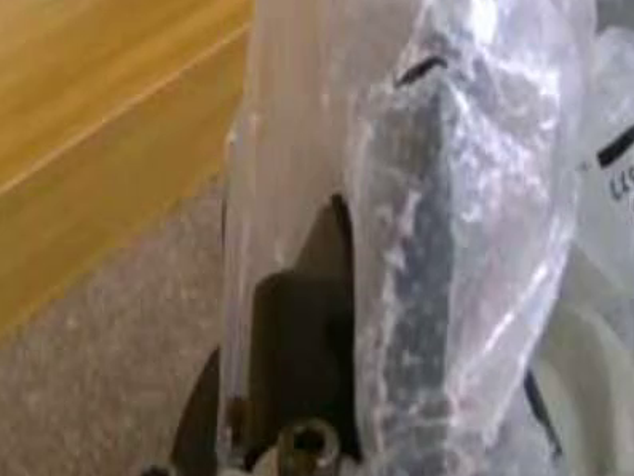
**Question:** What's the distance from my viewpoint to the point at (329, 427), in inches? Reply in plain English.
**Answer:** From the viewpoint of this photo, the point at (329, 427) is 4.3 in away.

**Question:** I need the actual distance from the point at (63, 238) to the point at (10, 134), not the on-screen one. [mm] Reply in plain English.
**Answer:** The distance of the point at (63, 238) from the point at (10, 134) is about 43 mm.

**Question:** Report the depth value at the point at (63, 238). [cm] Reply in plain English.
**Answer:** In this image, the depth of the point at (63, 238) is roughly 36.8 cm.

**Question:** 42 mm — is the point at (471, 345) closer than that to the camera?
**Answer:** no

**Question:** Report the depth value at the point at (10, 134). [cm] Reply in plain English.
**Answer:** Relative to the camera, the point at (10, 134) sits at a depth of 35.9 cm.

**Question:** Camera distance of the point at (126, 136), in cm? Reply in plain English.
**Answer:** The camera is separated from the point at (126, 136) by 37.5 cm.

